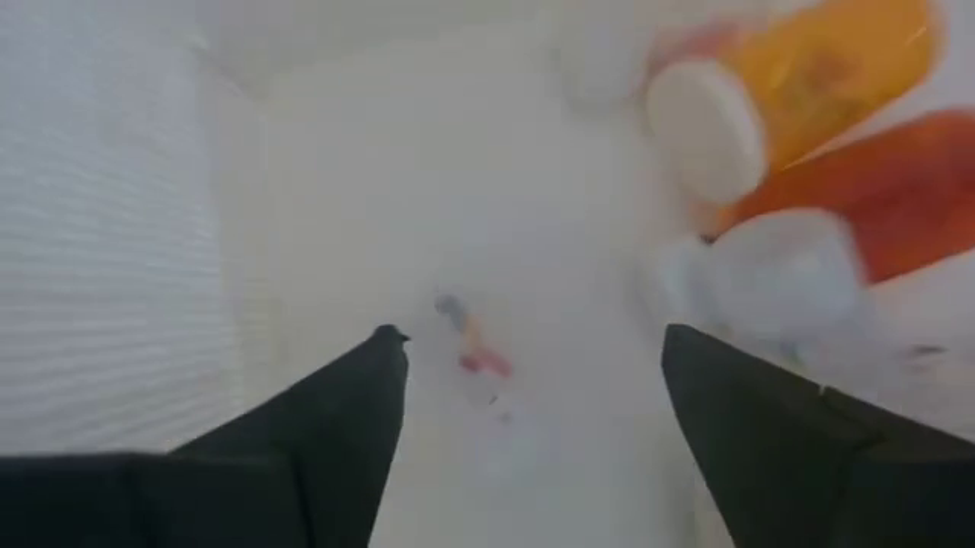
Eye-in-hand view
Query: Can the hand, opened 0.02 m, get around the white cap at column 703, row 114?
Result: No
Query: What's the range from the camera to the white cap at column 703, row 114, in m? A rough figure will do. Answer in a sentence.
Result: I'd say 0.15 m.
